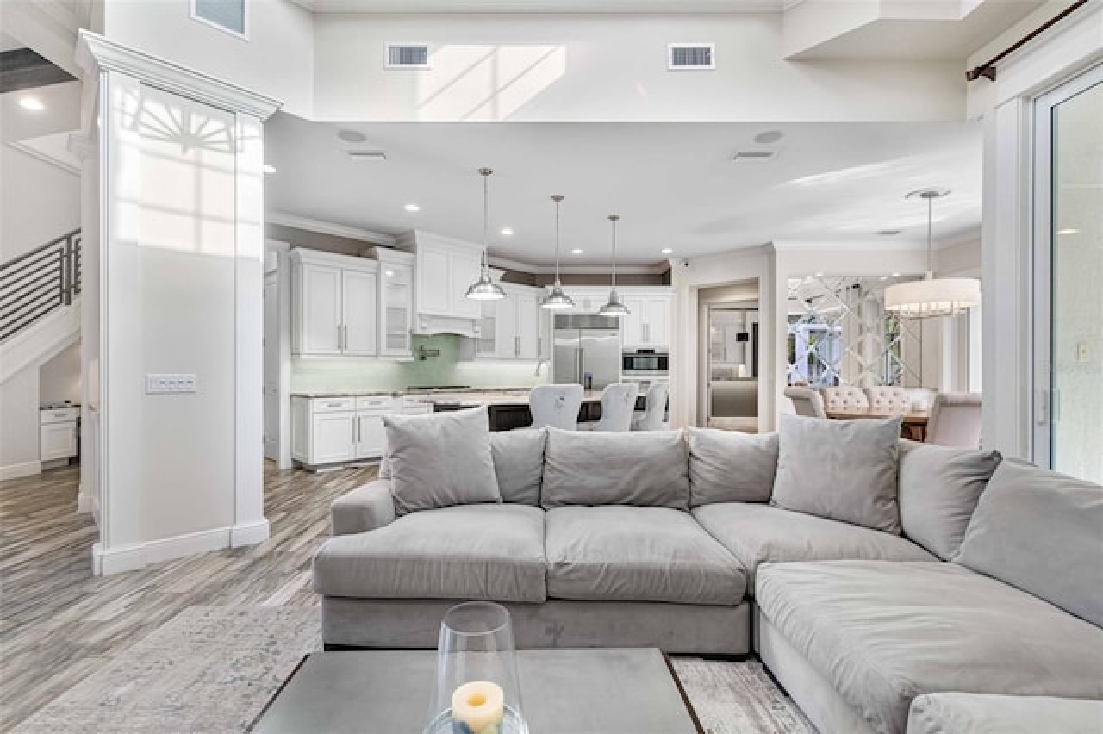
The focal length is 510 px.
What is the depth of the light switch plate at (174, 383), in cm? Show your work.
Endpoints: (145, 383), (197, 383)
Actual size ≈ 30.2 cm
Size in pixels = 197 - 145 = 52 px
Distance = focal length × actual size / size in pixels = 510 × 30.2 / 52 = 296.2 cm
